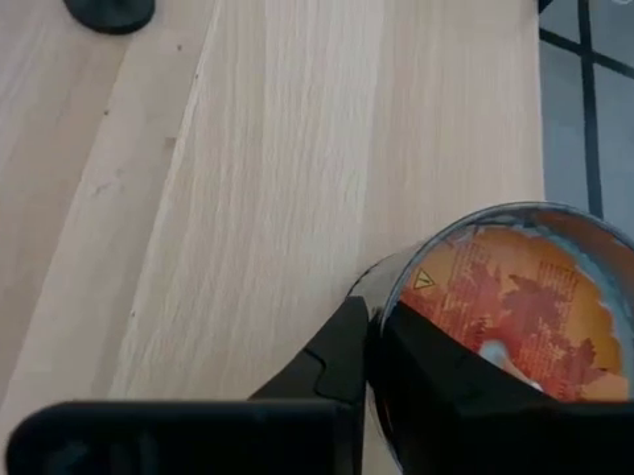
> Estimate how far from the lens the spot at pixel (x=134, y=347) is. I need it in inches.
That's 6.2 in.
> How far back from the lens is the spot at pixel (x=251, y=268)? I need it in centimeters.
Looks like 17.8 cm.
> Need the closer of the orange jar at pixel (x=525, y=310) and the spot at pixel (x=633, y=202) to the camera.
The orange jar at pixel (x=525, y=310) is nearer the lens.
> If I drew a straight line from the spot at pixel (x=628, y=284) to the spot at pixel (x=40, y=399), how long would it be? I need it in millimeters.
Estimated: 315 mm.
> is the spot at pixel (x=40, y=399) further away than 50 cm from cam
No.
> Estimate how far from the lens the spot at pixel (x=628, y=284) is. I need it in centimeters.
That's 12.4 cm.
